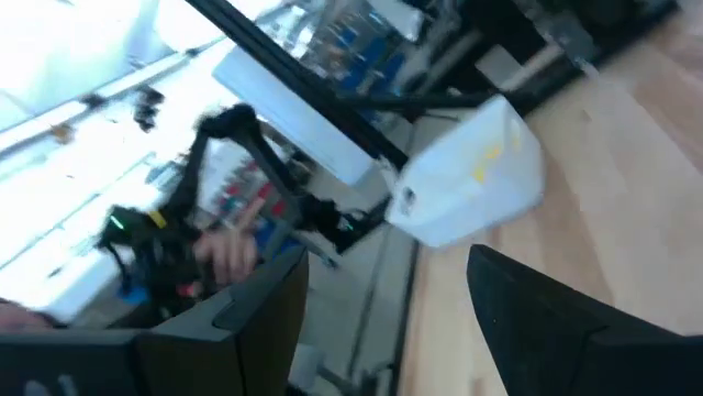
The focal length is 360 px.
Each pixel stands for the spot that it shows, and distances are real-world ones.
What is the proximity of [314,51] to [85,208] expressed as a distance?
3078 millimetres

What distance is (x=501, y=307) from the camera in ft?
0.28

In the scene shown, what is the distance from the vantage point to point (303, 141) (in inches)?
165.73

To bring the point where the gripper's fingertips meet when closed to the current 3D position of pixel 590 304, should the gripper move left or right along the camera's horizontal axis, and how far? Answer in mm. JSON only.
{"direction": "right", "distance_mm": 34}

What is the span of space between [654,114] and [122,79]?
164.07 inches

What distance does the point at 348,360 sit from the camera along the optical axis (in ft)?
7.37

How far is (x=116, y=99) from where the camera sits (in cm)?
341.3

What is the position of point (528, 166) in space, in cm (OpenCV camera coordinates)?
(19.5, -3.9, 40.0)

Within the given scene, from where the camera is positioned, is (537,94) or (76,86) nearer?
(537,94)

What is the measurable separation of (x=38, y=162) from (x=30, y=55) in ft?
3.10

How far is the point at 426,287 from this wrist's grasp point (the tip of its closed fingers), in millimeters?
385

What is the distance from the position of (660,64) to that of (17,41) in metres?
3.80

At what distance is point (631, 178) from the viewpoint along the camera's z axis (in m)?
0.32

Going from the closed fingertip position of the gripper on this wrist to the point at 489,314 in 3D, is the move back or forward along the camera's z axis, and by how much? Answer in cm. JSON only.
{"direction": "back", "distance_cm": 1.9}

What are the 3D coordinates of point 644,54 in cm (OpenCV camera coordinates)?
(33.5, -17.1, 40.9)

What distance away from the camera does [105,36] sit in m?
3.20

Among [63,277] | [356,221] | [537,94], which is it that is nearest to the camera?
[537,94]

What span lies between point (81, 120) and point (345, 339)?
124.48 inches

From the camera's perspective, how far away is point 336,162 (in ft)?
14.21

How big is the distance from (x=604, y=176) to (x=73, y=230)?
4.02 metres

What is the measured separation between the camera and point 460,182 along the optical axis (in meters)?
0.55

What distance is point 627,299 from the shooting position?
254 millimetres

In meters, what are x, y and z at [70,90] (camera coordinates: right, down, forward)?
(-2.549, -0.982, 3.118)

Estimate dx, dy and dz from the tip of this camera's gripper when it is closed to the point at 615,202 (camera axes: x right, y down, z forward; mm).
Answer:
(221, -17, 205)

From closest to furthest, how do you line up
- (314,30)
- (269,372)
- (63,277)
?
(269,372) < (63,277) < (314,30)

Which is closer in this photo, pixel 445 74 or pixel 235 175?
pixel 445 74

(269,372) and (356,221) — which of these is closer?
(269,372)
